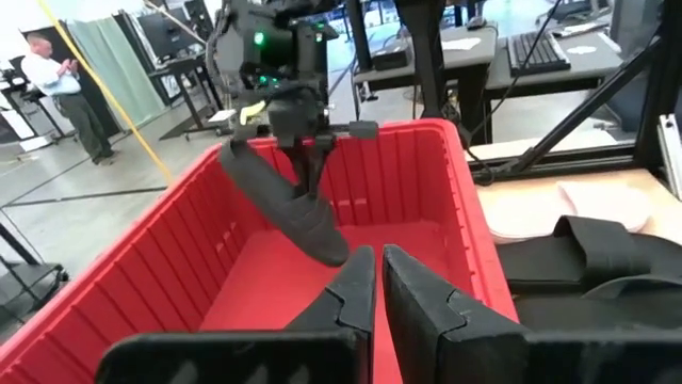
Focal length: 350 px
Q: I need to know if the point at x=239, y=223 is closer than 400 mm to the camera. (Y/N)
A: N
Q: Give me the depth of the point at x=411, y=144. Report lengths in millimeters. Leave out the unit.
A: 584
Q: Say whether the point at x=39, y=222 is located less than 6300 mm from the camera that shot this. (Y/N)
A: Y
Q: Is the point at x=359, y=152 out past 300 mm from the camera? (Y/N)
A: Y
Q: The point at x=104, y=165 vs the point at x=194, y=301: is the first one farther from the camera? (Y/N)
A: Y
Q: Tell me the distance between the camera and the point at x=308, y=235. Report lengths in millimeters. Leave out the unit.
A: 469
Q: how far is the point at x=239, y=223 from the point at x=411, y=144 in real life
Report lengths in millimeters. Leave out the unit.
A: 370
